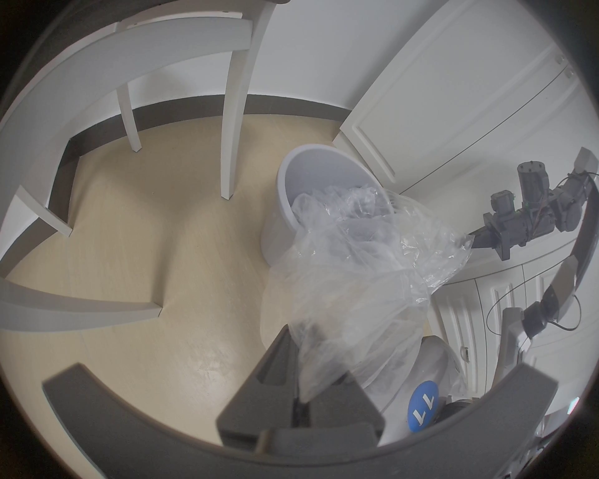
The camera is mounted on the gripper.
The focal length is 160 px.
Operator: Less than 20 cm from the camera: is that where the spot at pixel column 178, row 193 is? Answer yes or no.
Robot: No
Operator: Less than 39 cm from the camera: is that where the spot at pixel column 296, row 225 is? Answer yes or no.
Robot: Yes
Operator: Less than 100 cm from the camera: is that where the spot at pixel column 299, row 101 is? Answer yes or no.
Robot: Yes
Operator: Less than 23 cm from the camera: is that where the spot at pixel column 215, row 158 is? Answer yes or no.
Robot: No
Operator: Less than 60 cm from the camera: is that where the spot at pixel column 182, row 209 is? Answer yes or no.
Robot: Yes
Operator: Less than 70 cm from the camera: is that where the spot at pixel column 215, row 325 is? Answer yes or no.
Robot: Yes
